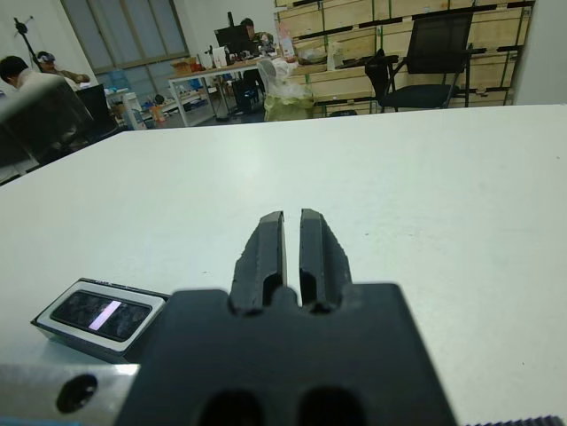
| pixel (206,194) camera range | 0.37 meters. |
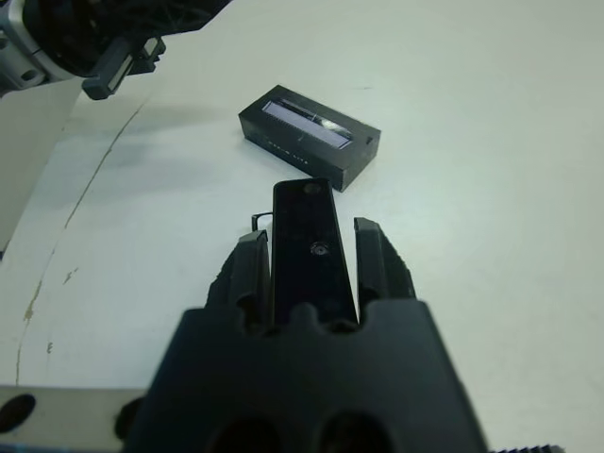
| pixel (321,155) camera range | 0.21 meters. |
